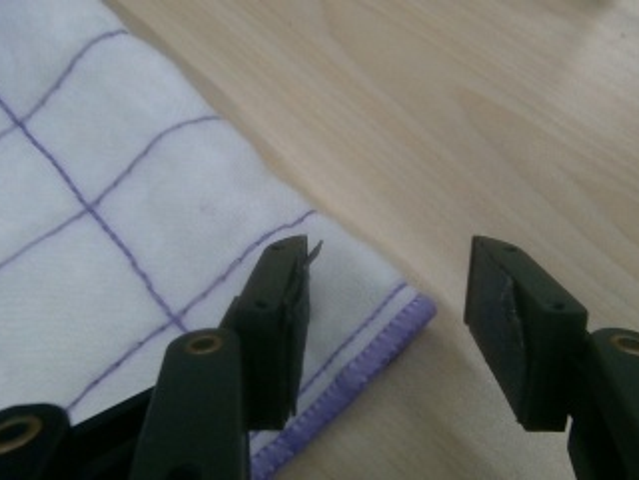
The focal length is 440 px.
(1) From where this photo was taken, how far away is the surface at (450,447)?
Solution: 10.8 centimeters
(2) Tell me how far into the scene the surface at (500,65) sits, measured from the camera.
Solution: 15.1 centimeters
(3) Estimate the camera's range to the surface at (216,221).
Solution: 13.4 centimeters
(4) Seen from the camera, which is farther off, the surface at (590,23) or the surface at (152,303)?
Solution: The surface at (590,23)
